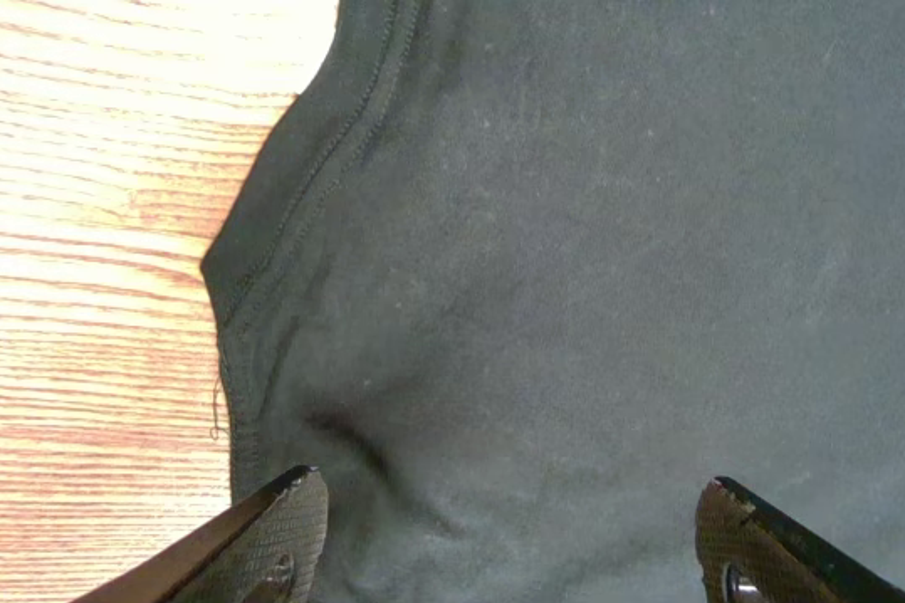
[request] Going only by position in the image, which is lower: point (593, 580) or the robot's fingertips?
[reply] point (593, 580)
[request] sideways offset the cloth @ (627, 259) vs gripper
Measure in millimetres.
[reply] 47 millimetres to the right
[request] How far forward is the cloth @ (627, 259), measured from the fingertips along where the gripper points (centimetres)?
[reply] 14.4 centimetres
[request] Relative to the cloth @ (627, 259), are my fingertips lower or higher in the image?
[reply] lower
